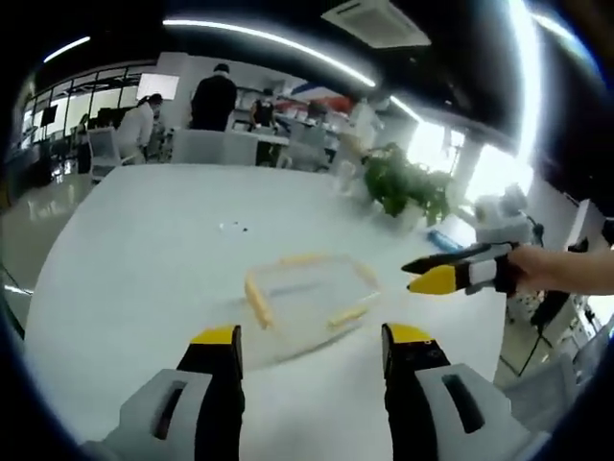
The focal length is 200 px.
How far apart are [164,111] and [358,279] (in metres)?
4.92

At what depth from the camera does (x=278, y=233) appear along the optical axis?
1.537 ft

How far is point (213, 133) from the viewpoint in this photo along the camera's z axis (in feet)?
2.69

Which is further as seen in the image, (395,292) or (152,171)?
(152,171)

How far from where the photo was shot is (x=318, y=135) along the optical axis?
2389 mm

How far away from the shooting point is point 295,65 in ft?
12.39

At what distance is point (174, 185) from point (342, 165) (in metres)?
0.74

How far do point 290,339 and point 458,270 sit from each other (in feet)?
0.70

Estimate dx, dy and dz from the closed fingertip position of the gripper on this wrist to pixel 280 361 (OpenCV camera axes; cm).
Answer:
(-3.6, 10.6, 8.2)

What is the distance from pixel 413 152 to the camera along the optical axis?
14.790 ft

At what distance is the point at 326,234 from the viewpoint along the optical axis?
53.0 cm

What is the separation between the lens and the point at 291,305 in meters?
0.29

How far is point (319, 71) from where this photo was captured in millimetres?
4024

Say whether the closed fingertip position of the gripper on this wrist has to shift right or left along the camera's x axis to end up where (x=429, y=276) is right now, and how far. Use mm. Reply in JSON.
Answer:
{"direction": "right", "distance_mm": 102}

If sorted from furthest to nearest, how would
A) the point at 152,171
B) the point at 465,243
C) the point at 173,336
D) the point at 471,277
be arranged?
the point at 465,243 → the point at 152,171 → the point at 173,336 → the point at 471,277

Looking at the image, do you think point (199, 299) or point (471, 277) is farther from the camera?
point (199, 299)

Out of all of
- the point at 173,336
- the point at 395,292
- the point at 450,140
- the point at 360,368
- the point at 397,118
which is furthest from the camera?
the point at 397,118

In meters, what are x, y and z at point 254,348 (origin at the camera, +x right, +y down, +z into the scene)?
(-0.071, 0.143, 0.213)

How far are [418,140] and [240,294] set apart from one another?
18.068ft

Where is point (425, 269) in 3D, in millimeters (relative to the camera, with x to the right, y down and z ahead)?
(162, 55, 258)

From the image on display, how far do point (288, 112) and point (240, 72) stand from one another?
1.71m

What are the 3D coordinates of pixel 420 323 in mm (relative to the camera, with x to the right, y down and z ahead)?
(203, 174, 317)

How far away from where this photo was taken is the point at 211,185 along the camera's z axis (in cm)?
62.3

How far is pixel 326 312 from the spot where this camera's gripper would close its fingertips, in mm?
192

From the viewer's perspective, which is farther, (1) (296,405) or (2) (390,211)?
(2) (390,211)

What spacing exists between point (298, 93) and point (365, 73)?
1884 mm

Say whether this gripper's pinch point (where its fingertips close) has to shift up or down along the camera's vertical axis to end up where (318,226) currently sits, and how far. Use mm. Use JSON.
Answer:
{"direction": "up", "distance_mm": 64}
